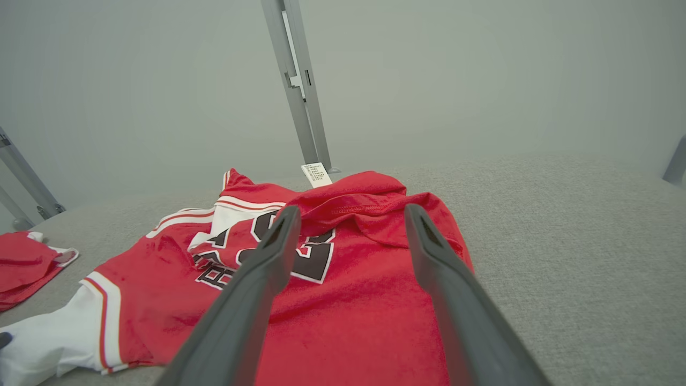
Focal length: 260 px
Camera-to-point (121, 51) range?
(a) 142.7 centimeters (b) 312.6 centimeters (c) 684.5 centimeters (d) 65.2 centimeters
(d)

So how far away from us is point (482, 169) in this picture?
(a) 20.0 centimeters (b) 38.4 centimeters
(b)

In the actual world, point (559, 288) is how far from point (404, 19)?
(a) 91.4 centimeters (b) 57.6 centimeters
(b)

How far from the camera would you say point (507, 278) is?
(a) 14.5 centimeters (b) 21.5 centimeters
(b)

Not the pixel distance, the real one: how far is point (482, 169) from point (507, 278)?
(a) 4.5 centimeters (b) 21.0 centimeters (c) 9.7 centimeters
(b)

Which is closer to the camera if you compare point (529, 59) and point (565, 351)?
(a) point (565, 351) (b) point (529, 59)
(a)

